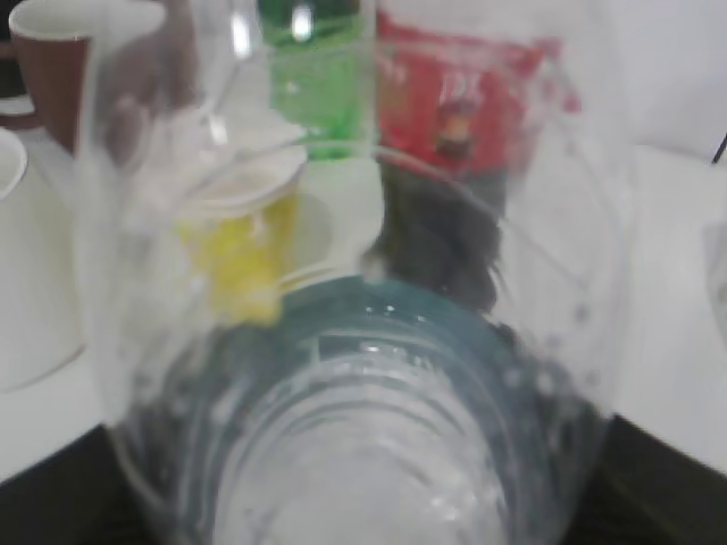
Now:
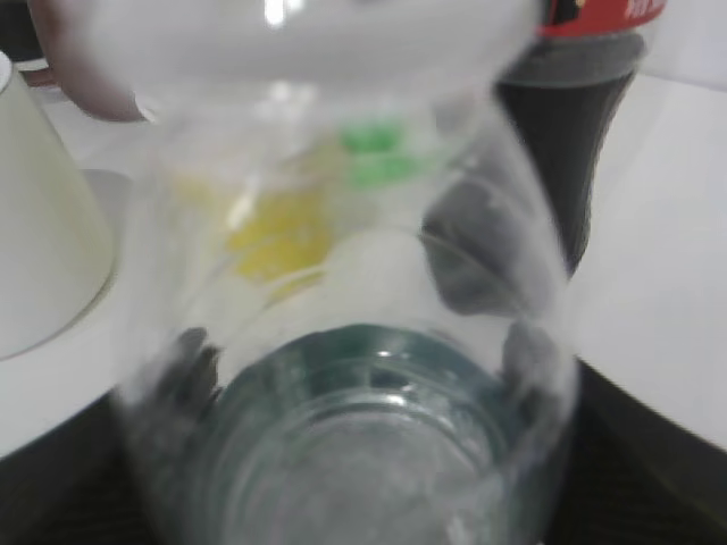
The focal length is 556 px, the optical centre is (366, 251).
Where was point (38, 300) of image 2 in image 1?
[54, 342]
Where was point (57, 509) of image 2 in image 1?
on the gripper
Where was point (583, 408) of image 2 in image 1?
on the gripper
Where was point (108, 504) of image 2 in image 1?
on the gripper
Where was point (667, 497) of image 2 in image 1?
on the gripper
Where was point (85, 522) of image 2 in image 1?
on the gripper
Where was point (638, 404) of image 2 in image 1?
on the gripper
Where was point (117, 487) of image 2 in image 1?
on the gripper
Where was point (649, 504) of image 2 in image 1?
on the gripper
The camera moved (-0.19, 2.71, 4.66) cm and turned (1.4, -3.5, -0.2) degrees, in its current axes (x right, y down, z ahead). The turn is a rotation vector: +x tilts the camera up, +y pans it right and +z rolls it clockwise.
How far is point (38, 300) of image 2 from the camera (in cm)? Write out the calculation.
Same point in image 1: (54, 342)
Lens distortion: small
With the camera's turn undone = (54, 342) rotated by (-1.4, 3.5, 0.2) degrees = (96, 352)
Parallax in x = 96 - 38 = 58 px
Pixels from centre = 96 - 366 = -270 px
Depth = (focal length * move right - pixels from centre * move ahead) / parallax = (556 * (-0.19) - (-270) * 4.66) / 58 = (-105.64 - (-1258.2)) / 58 = 1152.56 / 58 = 19.9 cm
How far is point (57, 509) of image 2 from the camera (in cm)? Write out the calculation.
Same point in image 1: it moves with the camera, so can't triangulate
Estimated depth: about 6.3 cm
